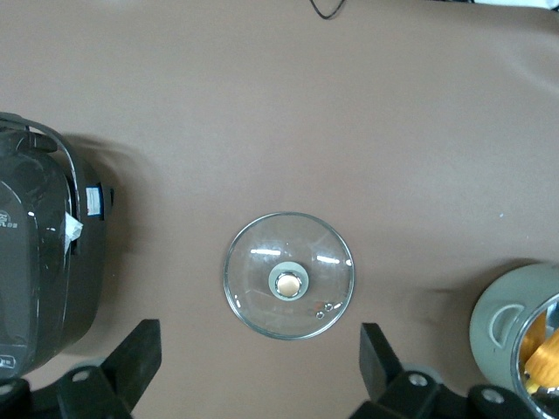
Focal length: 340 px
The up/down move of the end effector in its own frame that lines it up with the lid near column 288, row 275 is 8 centimeters down.
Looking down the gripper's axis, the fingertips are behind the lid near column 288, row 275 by 41 centimeters.
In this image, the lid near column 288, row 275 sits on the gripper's right.
